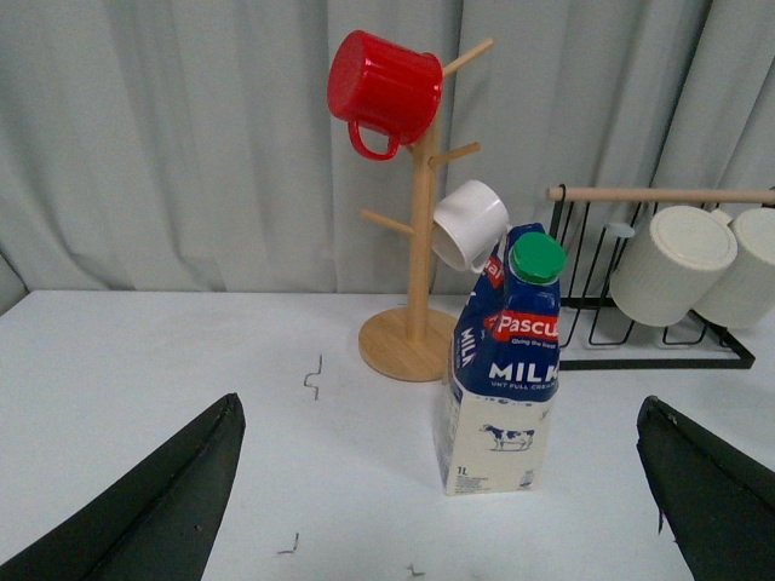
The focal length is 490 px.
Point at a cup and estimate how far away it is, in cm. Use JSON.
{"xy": [676, 257], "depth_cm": 41.9}
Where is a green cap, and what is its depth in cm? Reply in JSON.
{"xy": [537, 257], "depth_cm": 28.2}
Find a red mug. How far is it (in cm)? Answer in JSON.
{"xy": [383, 84], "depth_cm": 35.4}
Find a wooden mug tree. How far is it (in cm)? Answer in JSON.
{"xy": [402, 341], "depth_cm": 53.3}
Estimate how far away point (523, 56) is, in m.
0.45
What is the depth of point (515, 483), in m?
0.38
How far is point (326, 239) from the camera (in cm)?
58.1
